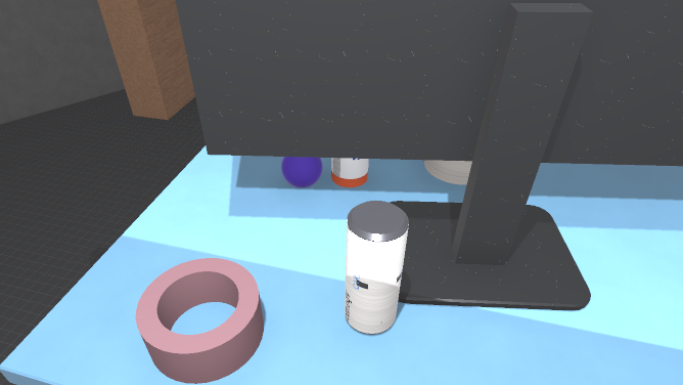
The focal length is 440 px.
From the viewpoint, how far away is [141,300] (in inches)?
16.17

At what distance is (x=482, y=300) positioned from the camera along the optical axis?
0.47 meters

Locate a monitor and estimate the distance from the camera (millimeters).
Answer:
(487, 84), 410 millimeters

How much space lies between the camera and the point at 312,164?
0.60 meters

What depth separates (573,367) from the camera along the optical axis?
41.8 centimetres

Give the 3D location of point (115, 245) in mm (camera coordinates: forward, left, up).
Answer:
(539, 281, -66)

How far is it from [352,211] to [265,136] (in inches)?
5.06

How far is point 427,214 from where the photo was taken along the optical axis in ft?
1.90

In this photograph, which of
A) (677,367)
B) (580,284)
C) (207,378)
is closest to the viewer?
(207,378)

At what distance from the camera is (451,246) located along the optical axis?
20.95 inches

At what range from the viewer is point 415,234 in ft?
1.79

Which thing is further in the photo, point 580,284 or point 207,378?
point 580,284

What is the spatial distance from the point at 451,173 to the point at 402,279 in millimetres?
216

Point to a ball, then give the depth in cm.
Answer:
(302, 170), 60.0 cm

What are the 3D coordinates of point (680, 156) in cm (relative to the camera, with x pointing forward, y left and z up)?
(44.8, -32.8, 3.4)

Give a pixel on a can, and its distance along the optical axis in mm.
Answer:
(374, 264), 378 mm

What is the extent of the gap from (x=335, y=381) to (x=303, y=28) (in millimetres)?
314

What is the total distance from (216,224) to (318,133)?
0.21 metres

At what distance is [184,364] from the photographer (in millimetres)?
376
